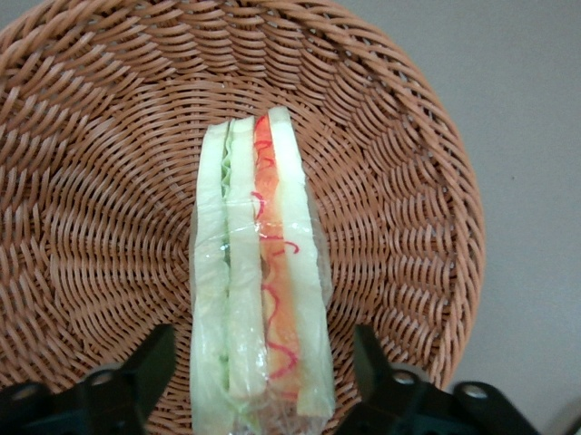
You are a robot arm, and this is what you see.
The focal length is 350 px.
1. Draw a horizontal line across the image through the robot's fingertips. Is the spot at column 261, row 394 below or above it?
Below
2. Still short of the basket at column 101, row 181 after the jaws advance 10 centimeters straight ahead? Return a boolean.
False
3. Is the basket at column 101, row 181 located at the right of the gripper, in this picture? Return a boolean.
False
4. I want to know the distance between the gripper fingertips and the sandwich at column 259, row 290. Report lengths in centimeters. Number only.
4.7
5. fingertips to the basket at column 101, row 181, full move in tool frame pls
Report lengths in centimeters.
left by 10.4; up by 6.8; forward by 6.3
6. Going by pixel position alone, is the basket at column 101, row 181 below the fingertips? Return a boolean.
False
